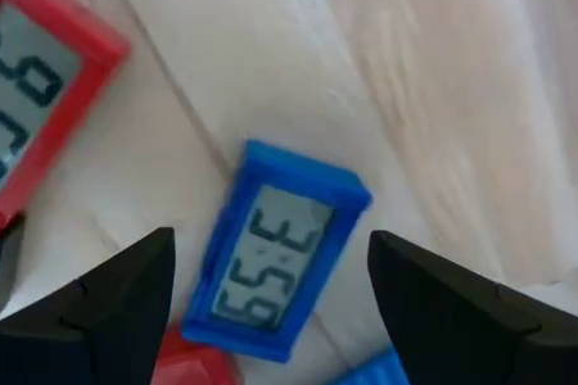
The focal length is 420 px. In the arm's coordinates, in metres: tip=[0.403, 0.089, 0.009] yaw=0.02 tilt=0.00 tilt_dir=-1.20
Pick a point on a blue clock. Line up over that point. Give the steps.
Blue clock: at (301, 199)
Spot straight below the gripper: (272, 229)
Gap right in the picture ≈ 0.007 m
Gap up in the picture ≈ 0.009 m
Picture right, in the arm's axes = (cos(yaw), sin(yaw)) = (cos(0.02), sin(0.02)) = (1.000, 0.020)
Picture up, in the arm's axes = (-sin(yaw), cos(yaw)) = (-0.020, 1.000)
Move = gap right · picture right + gap up · picture up = 0.007 · (1.000, 0.020) + 0.009 · (-0.020, 1.000) = (0.007, 0.009) m
Goal = tip + move = (0.403, 0.089) + (0.007, 0.009) = (0.410, 0.098) m
Length of the move = √(0.007² + 0.009²) = 0.011 m
Lined up before the move (within 0.02 m)? 0.011 < 0.02, so yes
